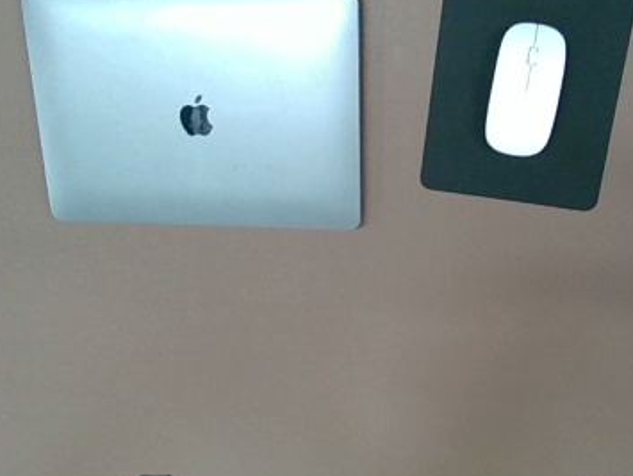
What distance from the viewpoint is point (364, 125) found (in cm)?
63.7

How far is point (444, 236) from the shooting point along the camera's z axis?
0.65 m

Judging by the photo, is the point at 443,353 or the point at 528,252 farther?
the point at 443,353

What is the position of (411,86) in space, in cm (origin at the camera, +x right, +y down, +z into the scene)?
(8.6, -13.6, 61.9)

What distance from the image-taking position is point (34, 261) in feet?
2.44

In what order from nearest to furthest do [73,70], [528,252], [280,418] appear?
[528,252]
[73,70]
[280,418]

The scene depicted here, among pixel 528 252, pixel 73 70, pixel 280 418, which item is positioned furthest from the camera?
pixel 280 418

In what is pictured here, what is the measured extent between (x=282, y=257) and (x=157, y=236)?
125 mm

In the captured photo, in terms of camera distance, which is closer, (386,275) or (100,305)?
(386,275)

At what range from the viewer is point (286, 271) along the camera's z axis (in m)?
0.69

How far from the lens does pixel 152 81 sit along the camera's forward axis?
2.165ft

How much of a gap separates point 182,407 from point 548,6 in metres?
0.54

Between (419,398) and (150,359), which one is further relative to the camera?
(150,359)

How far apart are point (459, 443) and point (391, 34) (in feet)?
1.34

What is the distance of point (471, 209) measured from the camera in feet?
2.08

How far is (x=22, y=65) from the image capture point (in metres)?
0.69

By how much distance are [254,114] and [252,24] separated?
79 millimetres

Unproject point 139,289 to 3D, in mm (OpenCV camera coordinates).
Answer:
(-174, 52, 727)

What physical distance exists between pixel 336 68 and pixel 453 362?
305 mm

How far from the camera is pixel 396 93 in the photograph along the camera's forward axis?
623mm

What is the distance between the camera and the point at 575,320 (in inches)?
25.17

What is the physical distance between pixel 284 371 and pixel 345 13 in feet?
1.16

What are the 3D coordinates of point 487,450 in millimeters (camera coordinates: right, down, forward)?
(177, 220, 694)
